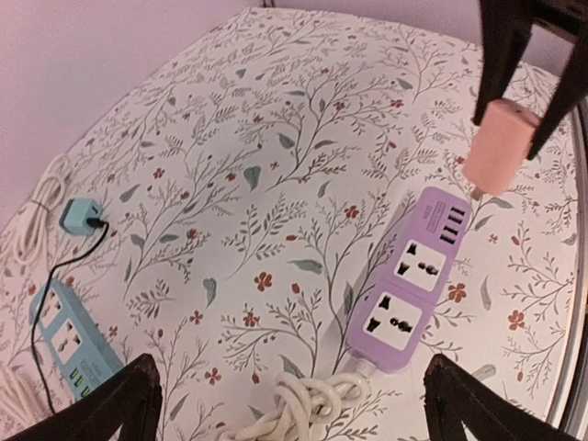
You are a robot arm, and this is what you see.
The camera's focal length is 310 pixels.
please estimate depth for the light blue power strip at x=69, y=344
Tell me briefly. 223 mm.
please estimate depth for the small teal plug at x=81, y=216
Tell me briefly. 313 mm.
please estimate depth for pixel x=80, y=25
Tell me briefly. 355 mm.
please estimate depth for pixel x=462, y=106
Tell me briefly. 358 mm.
please estimate depth for pixel x=107, y=230
Tell me briefly. 323 mm.
please estimate depth for pixel x=89, y=72
Tell me briefly. 411 mm.
